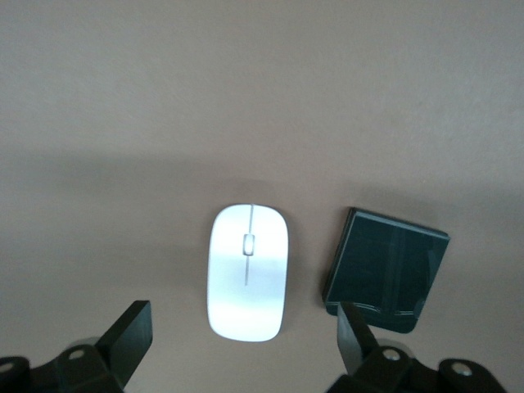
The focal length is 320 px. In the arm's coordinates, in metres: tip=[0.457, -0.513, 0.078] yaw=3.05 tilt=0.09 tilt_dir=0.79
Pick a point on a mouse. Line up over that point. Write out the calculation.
Mouse: pixel (248, 243)
Spot straight below the gripper: (255, 273)
Offset right in the picture ~ -0.004 m
Offset up in the picture ~ 0.023 m
Picture right, in the arm's axes = (cos(yaw), sin(yaw)) = (cos(3.05), sin(3.05)) = (-0.996, 0.091)
Picture up, in the arm's axes = (-sin(yaw), cos(yaw)) = (-0.091, -0.996)
Move = offset right * picture right + offset up * picture up = -0.004 * (-0.996, 0.091) + 0.023 * (-0.091, -0.996) = (0.002, -0.023) m
Target = tip + move = (0.457, -0.513) + (0.002, -0.023) = (0.459, -0.536) m
Length of the move = sqrt(0.002**2 + (-0.023)**2) = 0.023 m
Lined up before moving (within 0.02 m)? 0.023 >= 0.02, so no
